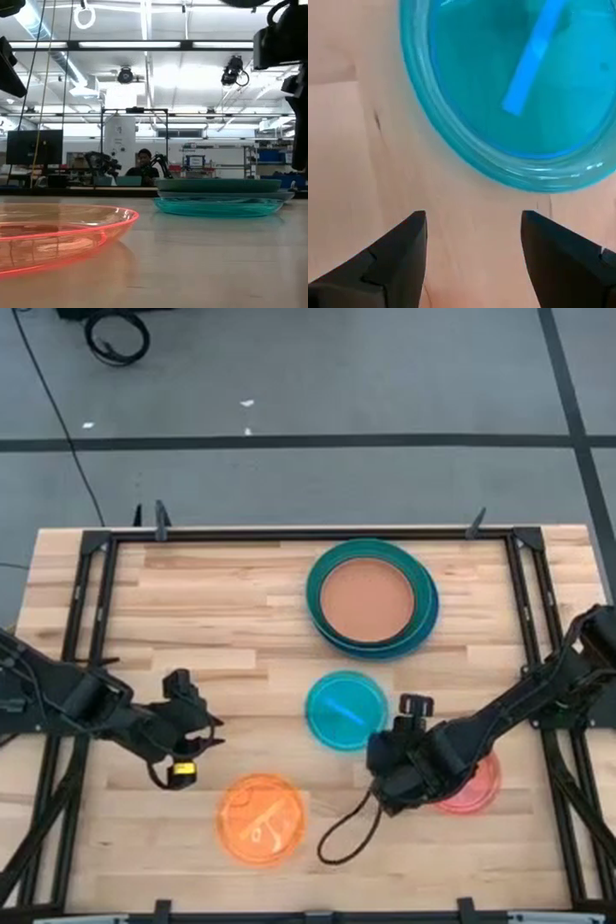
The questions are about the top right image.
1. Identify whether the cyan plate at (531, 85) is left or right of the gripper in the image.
Right
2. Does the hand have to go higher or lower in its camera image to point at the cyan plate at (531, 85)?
Up
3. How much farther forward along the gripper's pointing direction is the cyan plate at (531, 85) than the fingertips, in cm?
Approximately 8.3 cm
